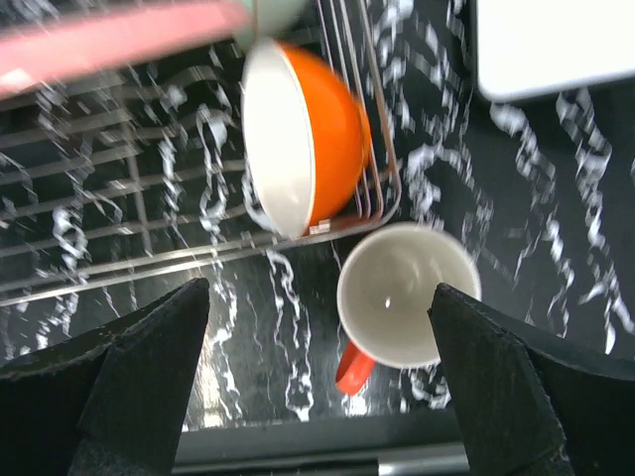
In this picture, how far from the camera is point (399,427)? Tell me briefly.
Point (399,427) sits about 326 mm away.

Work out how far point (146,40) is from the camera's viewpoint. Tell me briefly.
Maybe 171 mm.

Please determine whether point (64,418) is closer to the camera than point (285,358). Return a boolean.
True

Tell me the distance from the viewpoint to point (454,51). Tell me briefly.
Roughly 325 mm.

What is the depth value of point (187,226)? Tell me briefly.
Estimated at 335 mm.

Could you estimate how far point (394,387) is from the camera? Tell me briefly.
326 mm from the camera.

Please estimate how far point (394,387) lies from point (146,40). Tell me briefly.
Roughly 297 mm in a straight line.

